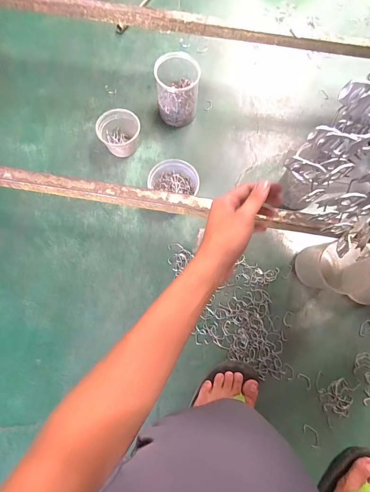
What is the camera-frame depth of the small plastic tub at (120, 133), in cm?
75.1
